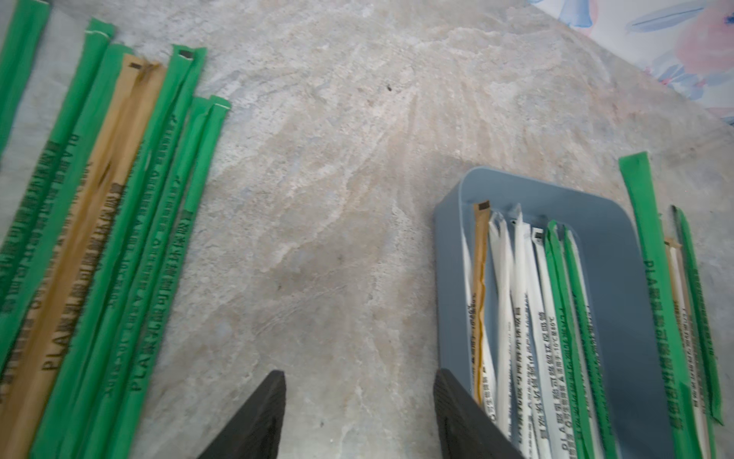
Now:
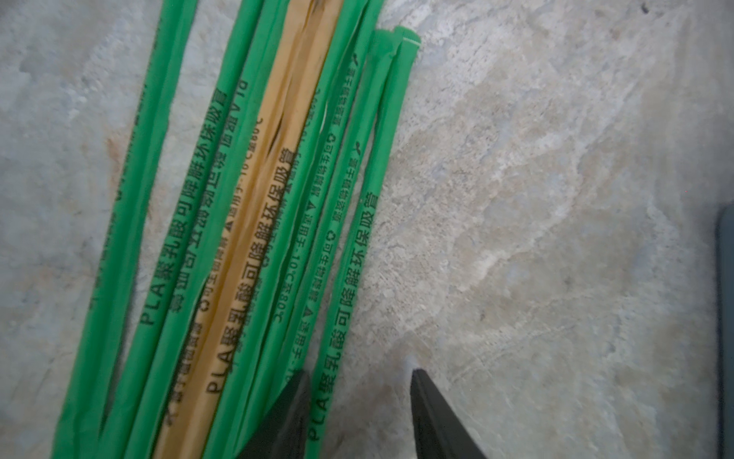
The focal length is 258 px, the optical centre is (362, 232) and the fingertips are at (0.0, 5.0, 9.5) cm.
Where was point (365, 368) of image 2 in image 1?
[186, 335]
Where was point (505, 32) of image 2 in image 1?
[295, 100]
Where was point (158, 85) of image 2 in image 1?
out of view
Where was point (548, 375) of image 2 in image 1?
[327, 320]
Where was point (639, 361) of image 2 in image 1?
[388, 302]
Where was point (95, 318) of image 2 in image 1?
out of view
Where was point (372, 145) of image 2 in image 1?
[191, 177]
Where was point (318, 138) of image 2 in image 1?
[144, 174]
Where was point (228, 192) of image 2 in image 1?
[60, 217]
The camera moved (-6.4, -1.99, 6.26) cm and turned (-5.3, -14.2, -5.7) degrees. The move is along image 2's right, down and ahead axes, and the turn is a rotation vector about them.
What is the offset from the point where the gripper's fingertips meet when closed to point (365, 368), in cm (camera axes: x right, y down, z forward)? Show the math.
In image 1: (186, 335)
Lens distortion: small
Without the rotation = (186, 335) rotated by (5.3, 14.2, 5.7) degrees = (264, 285)
Disparity in x = 264 - 365 = -101 px
Pixels from centre = 264 - 362 = -98 px
Depth = (focal length * move right - pixels from centre * move ahead) / disparity = (258 * (-6.4) - (-98) * 6.26) / (-101) = (-1651.2 - (-613.48)) / (-101) = -1037.72 / (-101) = 10.3 cm
Right of the camera: about 0.1 cm
Down from the camera: about 5.1 cm
From the fingertips = (right, down, depth) - fingertips = (0.1, 5.1, 10.3) - (0.0, 5.0, 9.5) = (0.1, 0.1, 0.8) cm
If I closed now, would that point be between the fingertips? maybe
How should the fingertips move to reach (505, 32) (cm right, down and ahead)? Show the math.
In image 1: (295, 100)
Lens distortion: small
Without the rotation = (295, 100) rotated by (5.3, 14.2, 5.7) degrees = (373, 69)
Disparity in x = 373 - 505 = -132 px
Pixels from centre = 373 - 362 = 11 px
Depth = (focal length * move right - pixels from centre * move ahead) / disparity = (258 * (-6.4) - 11 * 6.26) / (-132) = (-1651.2 - 68.86) / (-132) = -1720.06 / (-132) = 13.0 cm
Right of the camera: about 7.2 cm
Down from the camera: about -9.5 cm
From the fingertips = (right, down, depth) - fingertips = (7.2, -9.5, 13.0) - (0.0, 5.0, 9.5) = (7.2, -14.5, 3.5) cm
If I closed now, would that point be between the fingertips? no
